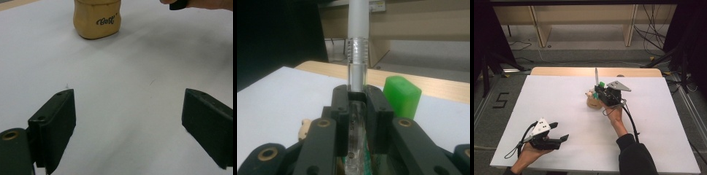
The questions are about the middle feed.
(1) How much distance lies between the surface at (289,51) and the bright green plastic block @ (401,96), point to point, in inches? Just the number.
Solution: 40.6
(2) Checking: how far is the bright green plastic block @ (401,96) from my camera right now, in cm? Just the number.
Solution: 9.4
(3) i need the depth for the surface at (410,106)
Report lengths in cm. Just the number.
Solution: 9.6
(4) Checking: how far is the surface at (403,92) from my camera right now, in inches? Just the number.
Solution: 3.7
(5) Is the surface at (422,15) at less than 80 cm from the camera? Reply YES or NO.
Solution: NO.
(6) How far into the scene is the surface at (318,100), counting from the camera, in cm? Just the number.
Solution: 31.8
